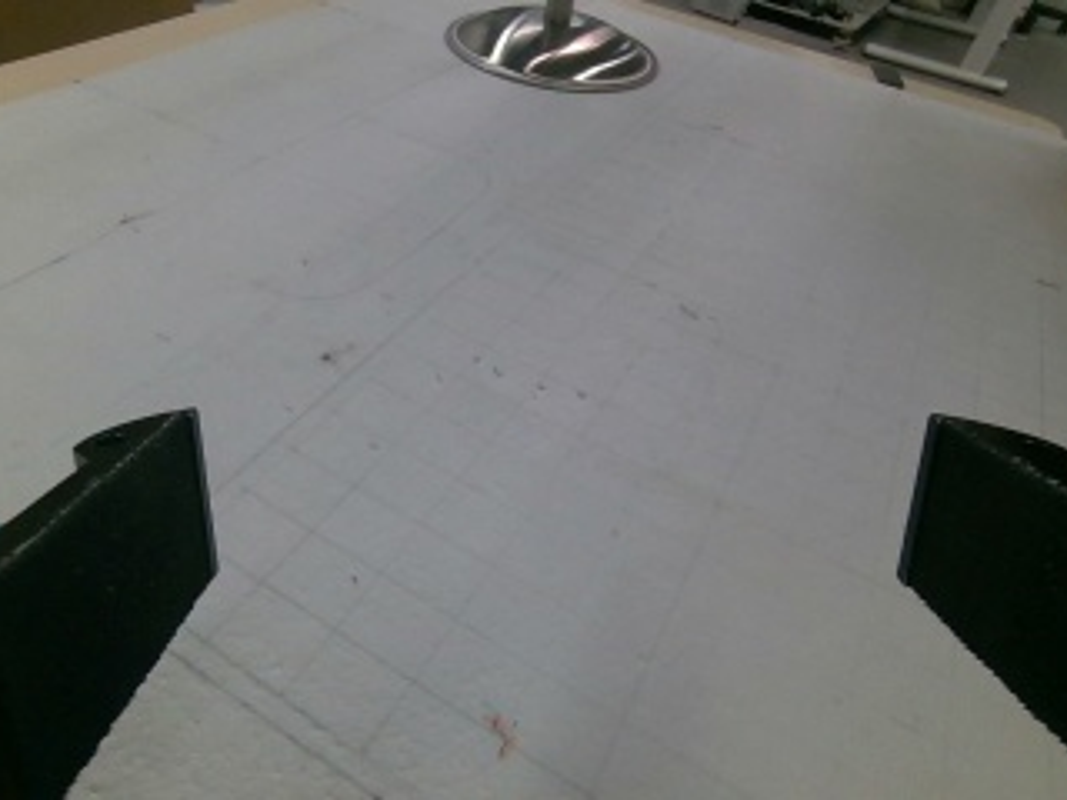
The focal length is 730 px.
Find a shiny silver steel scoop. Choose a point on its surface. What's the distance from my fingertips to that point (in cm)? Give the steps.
Where the fingertips would meet: at (545, 448), depth ≈ 11.4 cm
Shiny silver steel scoop: at (548, 48), depth ≈ 48.9 cm
Ahead = object depth - fingertip depth = 48.9 - 11.4 = 37.5 cm
Right of the fingertips ≈ 3.4 cm
Down from the fingertips ≈ -24.7 cm
Straight-line distance = sqrt(ahead^2 + right^2 + down^2) = sqrt(37.5^2 + 3.4^2 + (-24.7)^2) = 45.0 cm
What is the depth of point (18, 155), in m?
0.33
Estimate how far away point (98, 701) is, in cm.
6.6
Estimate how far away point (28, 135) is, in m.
0.34
